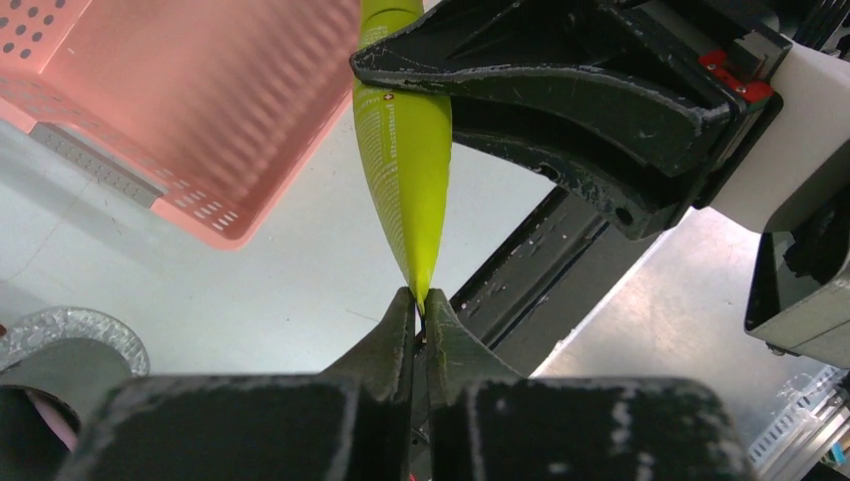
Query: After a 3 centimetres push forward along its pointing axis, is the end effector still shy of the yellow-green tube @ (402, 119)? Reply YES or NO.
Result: YES
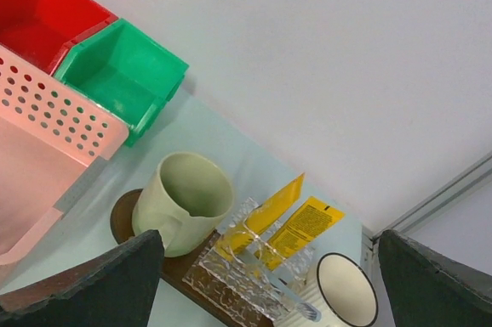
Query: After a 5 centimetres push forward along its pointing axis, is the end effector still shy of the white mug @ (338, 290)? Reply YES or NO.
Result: YES
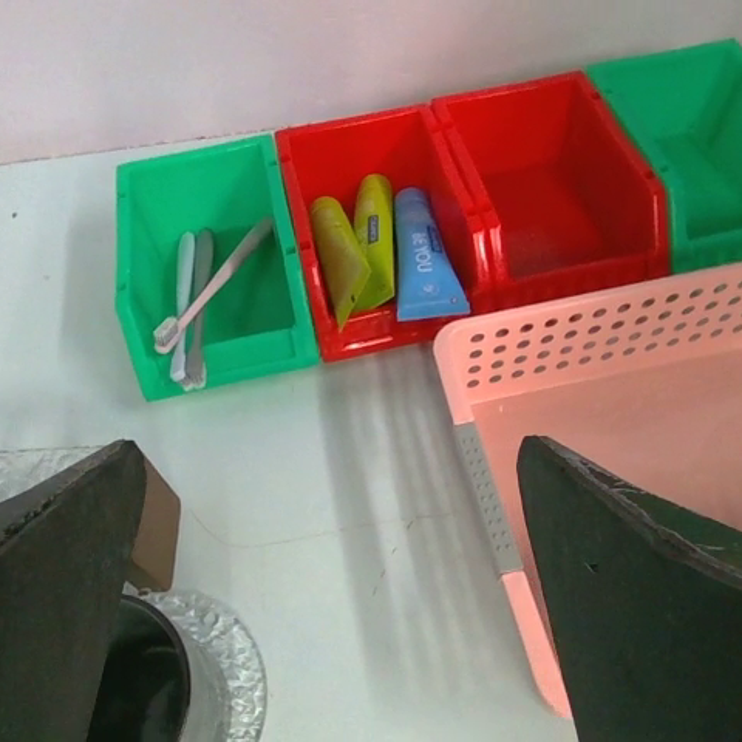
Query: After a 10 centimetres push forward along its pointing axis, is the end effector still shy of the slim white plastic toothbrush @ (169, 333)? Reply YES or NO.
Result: YES
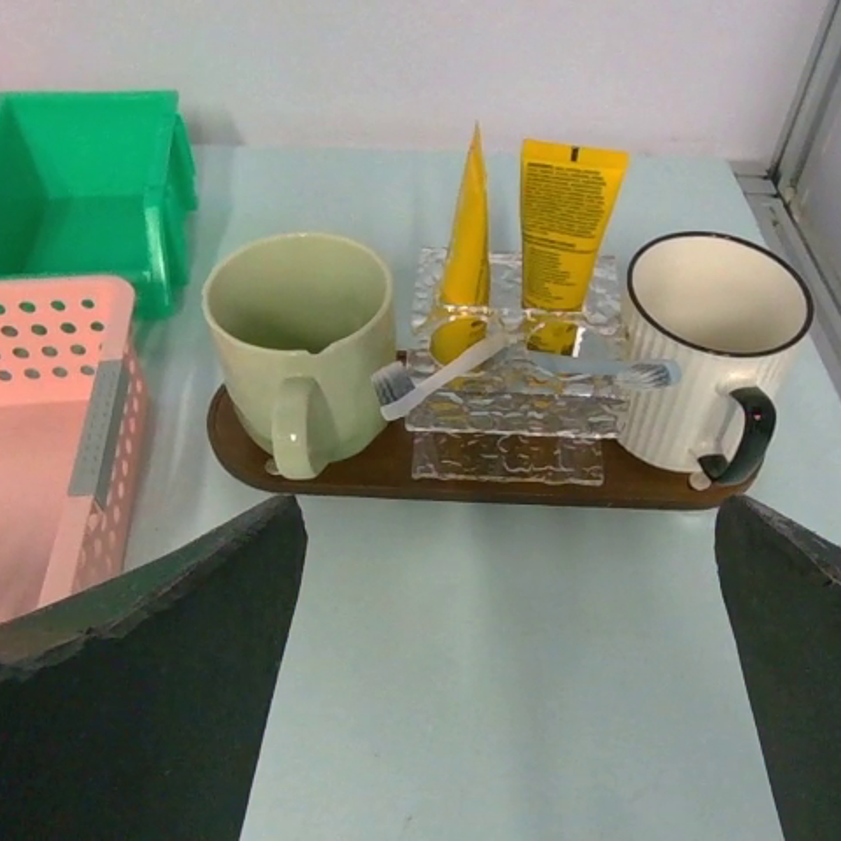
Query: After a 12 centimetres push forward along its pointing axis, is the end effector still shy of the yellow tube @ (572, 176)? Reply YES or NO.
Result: YES
